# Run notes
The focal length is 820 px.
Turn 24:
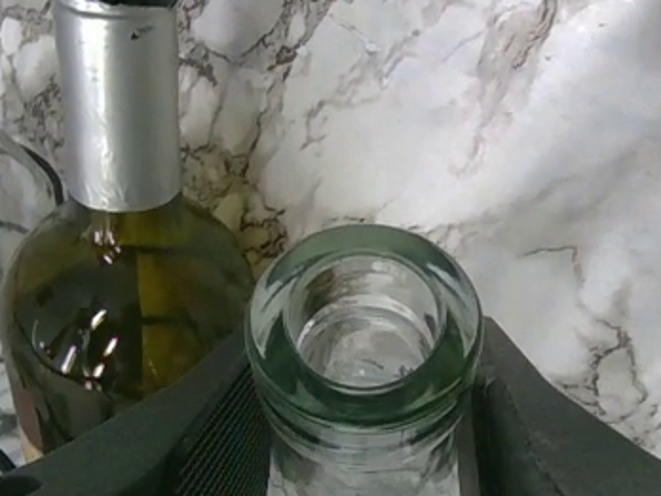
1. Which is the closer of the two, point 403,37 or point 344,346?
Point 344,346.
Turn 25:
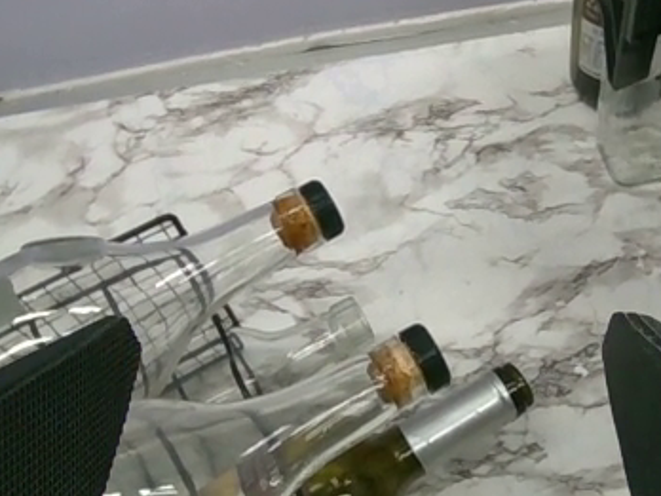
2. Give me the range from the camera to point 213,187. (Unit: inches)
24.5 inches.
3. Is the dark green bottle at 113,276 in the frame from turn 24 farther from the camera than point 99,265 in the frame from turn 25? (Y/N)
N.
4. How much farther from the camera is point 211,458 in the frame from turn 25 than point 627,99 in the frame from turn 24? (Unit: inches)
5.4 inches.
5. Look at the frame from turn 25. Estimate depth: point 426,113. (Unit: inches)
24.6 inches.
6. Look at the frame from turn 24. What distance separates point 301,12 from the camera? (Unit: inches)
9.0 inches.
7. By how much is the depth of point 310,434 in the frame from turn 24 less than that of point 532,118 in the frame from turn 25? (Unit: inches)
18.8 inches.
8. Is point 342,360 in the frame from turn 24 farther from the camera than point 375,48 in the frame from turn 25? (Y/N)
N.
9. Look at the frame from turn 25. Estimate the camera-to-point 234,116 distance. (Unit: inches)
26.0 inches.
